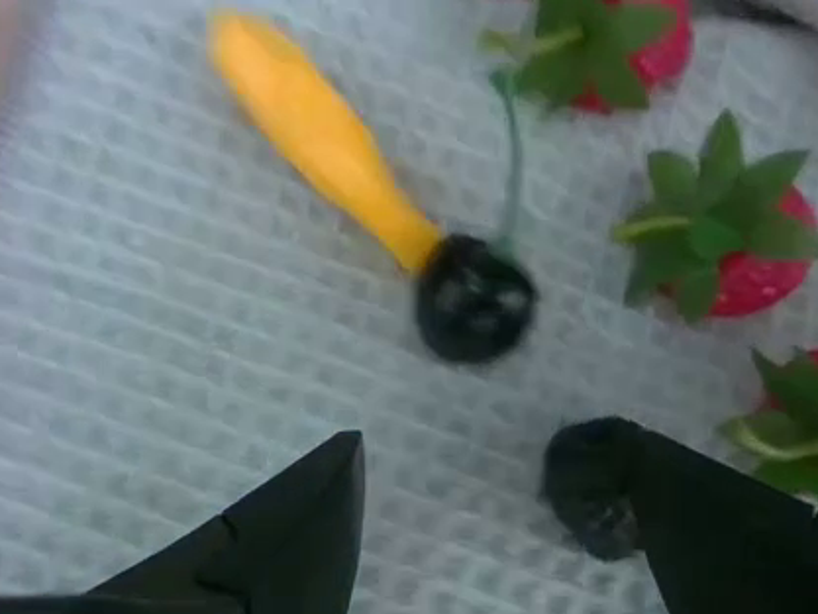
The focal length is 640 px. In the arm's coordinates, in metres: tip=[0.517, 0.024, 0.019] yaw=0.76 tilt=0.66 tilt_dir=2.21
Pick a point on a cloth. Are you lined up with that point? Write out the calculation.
Cloth: at (124, 432)
Where the gripper would land if it went straight down: (497, 472)
Error right in the image ≈ -0.072 m
Error up in the image ≈ 0.006 m
Image right, in the arm's axes = (cos(yaw), sin(yaw)) = (cos(0.76), sin(0.76)) = (0.725, 0.689)
Image up, in the arm's axes = (-sin(yaw), cos(yaw)) = (-0.689, 0.725)
Move = error right × image right + error up × image up = -0.072 × (0.725, 0.689) + 0.006 × (-0.689, 0.725) = (-0.056, -0.045) m
Goal = tip + move = (0.517, 0.024) + (-0.056, -0.045) = (0.461, -0.021) m
Distance to move = √((-0.056)² + (-0.045)²) = 0.072 m
Lined up (within 0.02 m)? 0.072 ≥ 0.02, so no
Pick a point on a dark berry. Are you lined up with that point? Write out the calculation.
Dark berry: at (589, 487)
Where the gripper would land if it went straight down: (497, 472)
Error right in the image ≈ 0.014 m
Error up in the image ≈ -0.005 m
Image right, in the arm's axes = (cos(yaw), sin(yaw)) = (cos(0.76), sin(0.76)) = (0.725, 0.689)
Image up, in the arm's axes = (-sin(yaw), cos(yaw)) = (-0.689, 0.725)
Move = error right × image right + error up × image up = 0.014 × (0.725, 0.689) + (-0.005) × (-0.689, 0.725) = (0.014, 0.006) m
Goal = tip + move = (0.517, 0.024) + (0.014, 0.006) = (0.531, 0.030) m
Distance to move = √(0.014² + 0.006²) = 0.015 m
Lined up (within 0.02 m)? 0.015 < 0.02, so yes
